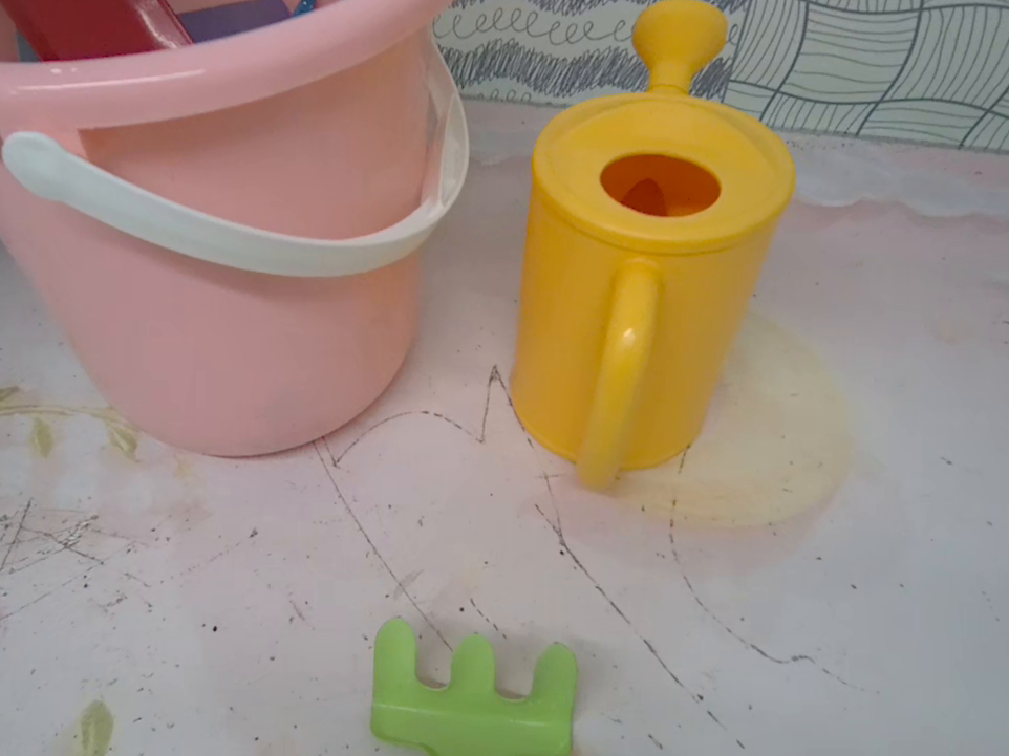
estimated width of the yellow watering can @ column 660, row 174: 8.8 cm.
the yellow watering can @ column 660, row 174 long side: 20.2 cm.
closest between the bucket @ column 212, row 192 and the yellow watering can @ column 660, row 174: The bucket.
